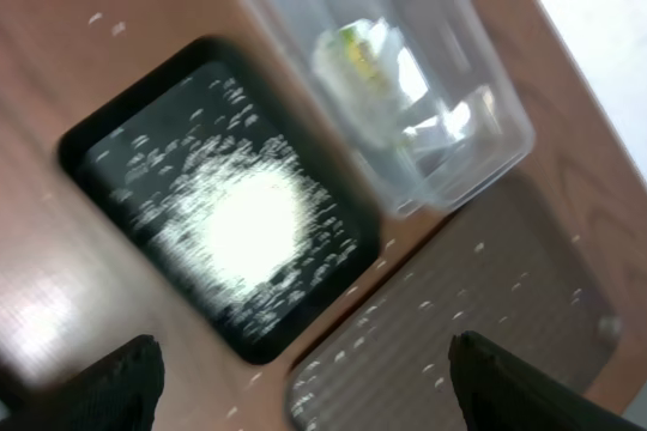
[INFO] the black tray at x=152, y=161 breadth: 19.9 centimeters
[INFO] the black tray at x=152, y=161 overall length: 29.3 centimeters
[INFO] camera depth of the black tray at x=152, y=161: 37.1 centimeters
